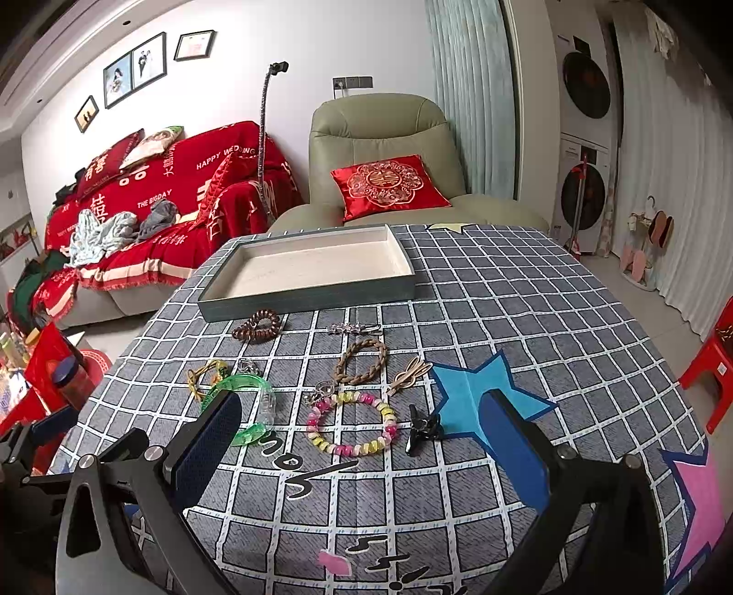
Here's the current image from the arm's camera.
Express the location of the brown bead coil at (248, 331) relative to the camera as a 3D vector in centimetres, with the axes being x right, y down, z forward.
=> -12.9, 2.2, 31.2
